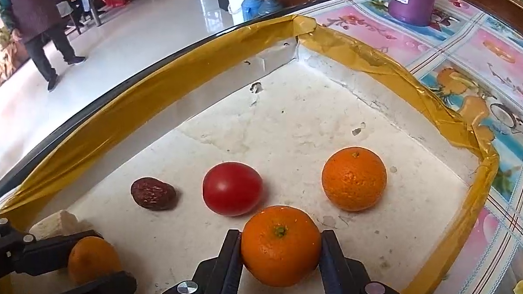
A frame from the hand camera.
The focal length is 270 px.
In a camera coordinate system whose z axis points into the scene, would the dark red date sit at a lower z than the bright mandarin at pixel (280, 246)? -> no
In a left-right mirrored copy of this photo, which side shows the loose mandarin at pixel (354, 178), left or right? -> left
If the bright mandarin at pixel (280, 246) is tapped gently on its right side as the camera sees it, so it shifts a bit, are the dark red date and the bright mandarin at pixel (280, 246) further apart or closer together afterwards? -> closer together
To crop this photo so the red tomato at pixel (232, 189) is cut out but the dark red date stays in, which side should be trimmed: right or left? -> right
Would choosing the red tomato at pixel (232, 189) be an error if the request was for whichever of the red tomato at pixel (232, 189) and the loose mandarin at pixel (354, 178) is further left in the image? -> no
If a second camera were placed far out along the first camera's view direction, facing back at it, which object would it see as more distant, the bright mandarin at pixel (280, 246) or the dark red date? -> the bright mandarin
